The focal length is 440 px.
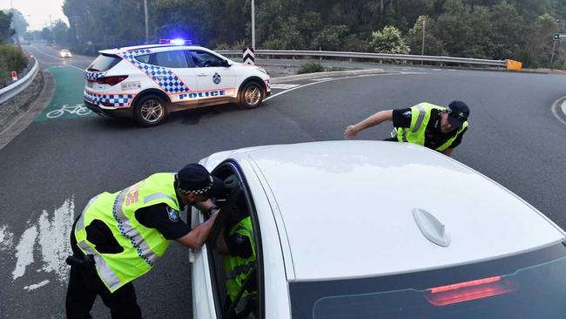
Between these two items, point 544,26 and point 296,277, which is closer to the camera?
point 296,277

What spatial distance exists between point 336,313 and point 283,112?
8.90 m

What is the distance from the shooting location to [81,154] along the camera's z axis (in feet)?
23.9

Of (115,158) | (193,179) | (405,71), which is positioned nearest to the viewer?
(193,179)

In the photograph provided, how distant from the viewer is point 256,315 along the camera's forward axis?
1776mm

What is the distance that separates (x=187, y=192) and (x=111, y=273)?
2.18ft

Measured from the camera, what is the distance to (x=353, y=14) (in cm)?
4528

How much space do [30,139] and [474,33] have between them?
39.0 m

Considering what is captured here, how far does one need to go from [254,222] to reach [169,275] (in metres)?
2.14

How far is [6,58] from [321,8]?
33748 millimetres

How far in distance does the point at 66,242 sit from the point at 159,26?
62.8m

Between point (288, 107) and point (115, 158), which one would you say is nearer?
point (115, 158)

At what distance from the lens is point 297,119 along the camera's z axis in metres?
9.50

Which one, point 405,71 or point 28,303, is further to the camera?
point 405,71

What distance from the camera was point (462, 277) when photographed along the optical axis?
163cm

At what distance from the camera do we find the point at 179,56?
31.7 ft

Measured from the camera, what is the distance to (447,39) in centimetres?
3900

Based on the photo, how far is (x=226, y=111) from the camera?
1079 centimetres

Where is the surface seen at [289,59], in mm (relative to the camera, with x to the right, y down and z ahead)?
(479, -7312, 31922)

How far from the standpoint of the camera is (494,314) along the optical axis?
1.61 meters

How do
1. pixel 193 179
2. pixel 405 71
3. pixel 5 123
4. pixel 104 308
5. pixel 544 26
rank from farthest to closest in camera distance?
pixel 544 26, pixel 405 71, pixel 5 123, pixel 104 308, pixel 193 179

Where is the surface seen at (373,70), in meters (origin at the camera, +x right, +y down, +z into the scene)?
(4.41, -4.37, 21.31)

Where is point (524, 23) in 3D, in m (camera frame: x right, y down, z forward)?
(22.17, -12.42, 39.94)
